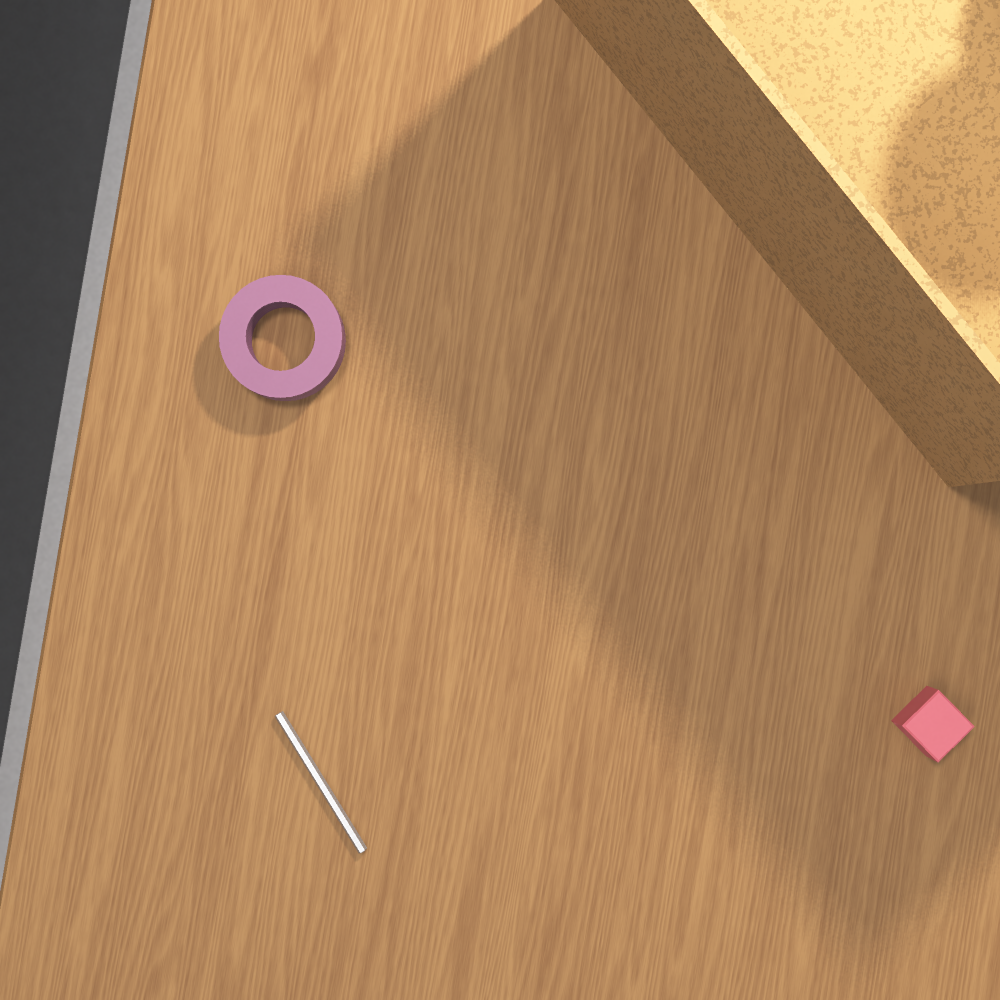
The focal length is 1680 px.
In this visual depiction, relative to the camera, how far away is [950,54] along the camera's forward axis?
0.792m

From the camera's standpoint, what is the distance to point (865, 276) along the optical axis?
0.672m

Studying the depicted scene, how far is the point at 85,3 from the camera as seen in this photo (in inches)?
62.16

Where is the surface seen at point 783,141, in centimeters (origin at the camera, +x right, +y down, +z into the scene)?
(10.9, -13.7, 64.3)

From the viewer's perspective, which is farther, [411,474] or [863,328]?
[411,474]

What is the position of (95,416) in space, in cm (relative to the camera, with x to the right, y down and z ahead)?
(-19.1, -3.9, 79.1)

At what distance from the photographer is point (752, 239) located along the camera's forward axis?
2.577 ft

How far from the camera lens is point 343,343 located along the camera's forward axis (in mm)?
782

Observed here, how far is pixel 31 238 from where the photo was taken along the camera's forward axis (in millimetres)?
1531

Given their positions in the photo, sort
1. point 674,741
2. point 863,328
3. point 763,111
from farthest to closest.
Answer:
point 674,741, point 863,328, point 763,111

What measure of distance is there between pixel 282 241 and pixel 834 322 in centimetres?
26.0

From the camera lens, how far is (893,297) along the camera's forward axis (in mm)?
659

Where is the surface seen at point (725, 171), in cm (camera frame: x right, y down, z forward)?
(10.0, -14.6, 74.4)

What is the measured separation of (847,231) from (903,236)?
15.0cm

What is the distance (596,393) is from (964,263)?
0.602 feet

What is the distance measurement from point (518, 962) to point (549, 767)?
3.62 inches

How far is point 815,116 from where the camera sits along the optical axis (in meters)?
0.791

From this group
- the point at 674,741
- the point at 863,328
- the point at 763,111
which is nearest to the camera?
the point at 763,111

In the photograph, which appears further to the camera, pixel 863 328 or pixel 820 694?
pixel 820 694

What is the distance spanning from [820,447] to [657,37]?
211 millimetres

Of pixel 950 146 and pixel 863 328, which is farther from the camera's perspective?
pixel 950 146

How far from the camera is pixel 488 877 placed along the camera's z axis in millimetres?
785

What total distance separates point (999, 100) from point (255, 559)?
41.2 centimetres
